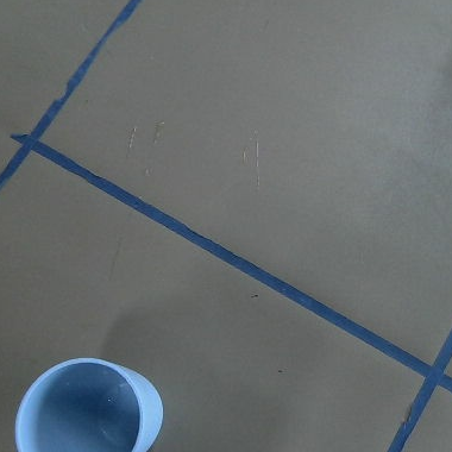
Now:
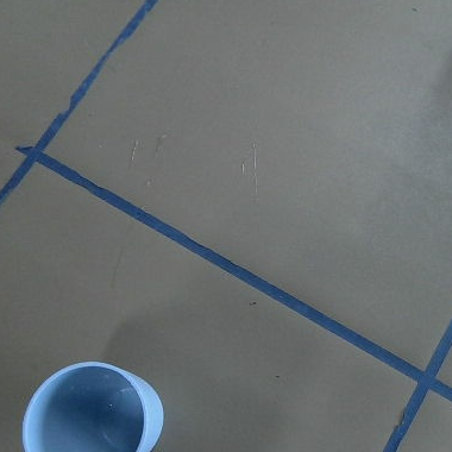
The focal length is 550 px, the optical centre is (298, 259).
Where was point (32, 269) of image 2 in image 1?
[28, 261]
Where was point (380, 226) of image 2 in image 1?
[386, 215]
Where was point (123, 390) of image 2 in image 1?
[121, 385]
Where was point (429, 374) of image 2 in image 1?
[438, 368]
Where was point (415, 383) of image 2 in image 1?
[423, 378]
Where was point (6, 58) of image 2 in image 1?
[0, 43]
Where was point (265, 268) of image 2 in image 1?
[268, 259]
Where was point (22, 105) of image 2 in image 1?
[16, 91]
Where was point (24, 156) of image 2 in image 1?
[19, 144]
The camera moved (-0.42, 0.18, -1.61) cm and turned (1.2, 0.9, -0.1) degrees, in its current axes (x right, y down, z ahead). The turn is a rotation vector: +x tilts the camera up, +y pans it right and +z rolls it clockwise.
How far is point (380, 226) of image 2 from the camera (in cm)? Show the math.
In image 1: (386, 215)
Lens distortion: small
With the camera's turn undone = (386, 215) rotated by (-1.2, -0.9, 0.1) degrees = (377, 227)
Shift in x = 377 - 380 = -3 px, too small to triangulate
Depth by eye ~ 48.6 cm
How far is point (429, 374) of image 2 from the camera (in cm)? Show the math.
In image 1: (438, 368)
Lens distortion: small
With the camera's turn undone = (438, 368) rotated by (-1.2, -0.9, 0.1) degrees = (429, 380)
Shift in y = 380 - 374 = 6 px, too small to triangulate
Depth by eye ~ 45.8 cm
